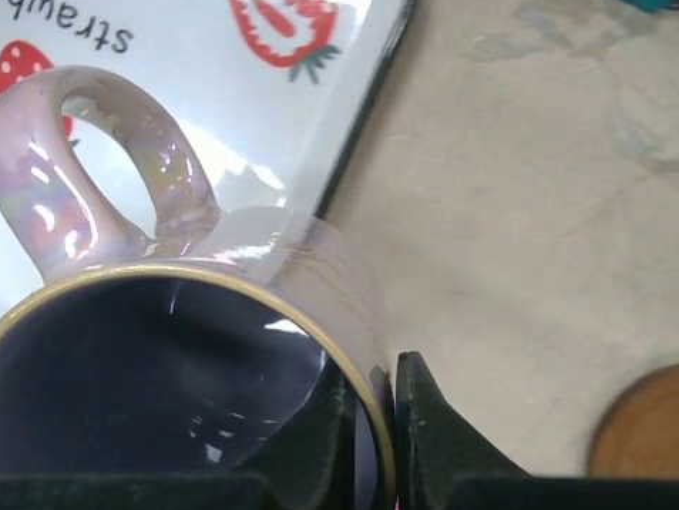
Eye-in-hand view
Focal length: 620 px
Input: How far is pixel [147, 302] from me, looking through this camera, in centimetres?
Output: Around 16.1 centimetres.
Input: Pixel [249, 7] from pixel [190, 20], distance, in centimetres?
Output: Around 3.0 centimetres.
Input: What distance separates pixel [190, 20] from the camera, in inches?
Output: Around 12.2 inches.
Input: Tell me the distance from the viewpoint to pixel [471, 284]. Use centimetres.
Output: Around 30.1 centimetres.
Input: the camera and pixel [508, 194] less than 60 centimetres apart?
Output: Yes.
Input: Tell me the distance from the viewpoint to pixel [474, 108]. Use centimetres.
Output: Around 29.8 centimetres.
